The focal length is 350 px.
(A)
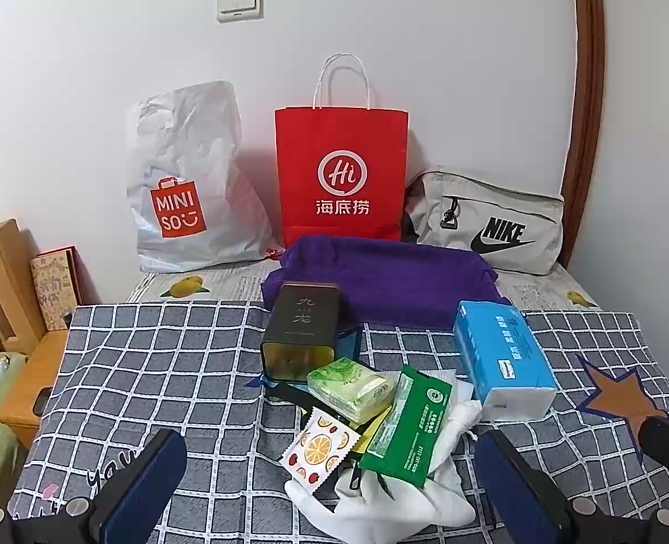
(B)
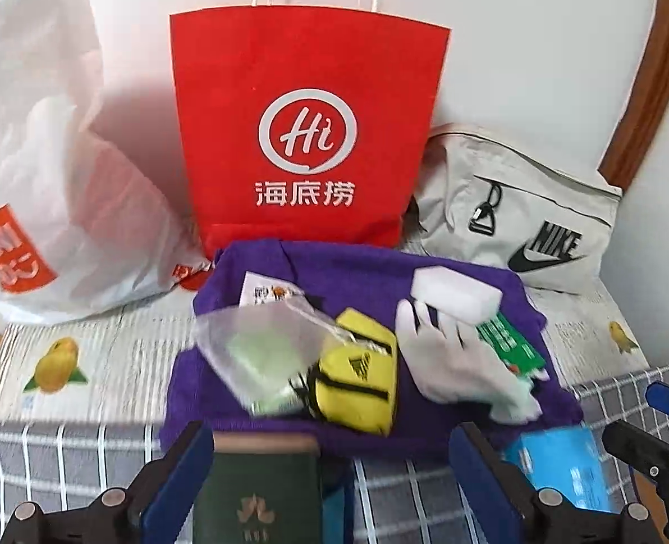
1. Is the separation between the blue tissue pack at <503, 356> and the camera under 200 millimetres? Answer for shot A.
Nope.
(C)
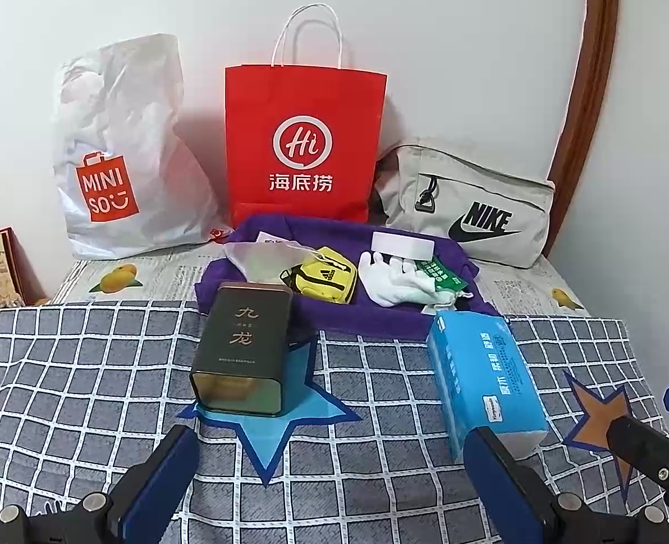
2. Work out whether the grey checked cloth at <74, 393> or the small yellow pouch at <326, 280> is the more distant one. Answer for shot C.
The small yellow pouch is the more distant one.
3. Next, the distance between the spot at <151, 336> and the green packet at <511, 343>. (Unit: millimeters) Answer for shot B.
Approximately 362 millimetres.
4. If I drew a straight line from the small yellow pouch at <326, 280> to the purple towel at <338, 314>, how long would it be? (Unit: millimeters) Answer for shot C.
I get 62 millimetres.
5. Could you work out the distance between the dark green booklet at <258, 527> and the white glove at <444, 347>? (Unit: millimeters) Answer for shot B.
Somewhere around 216 millimetres.
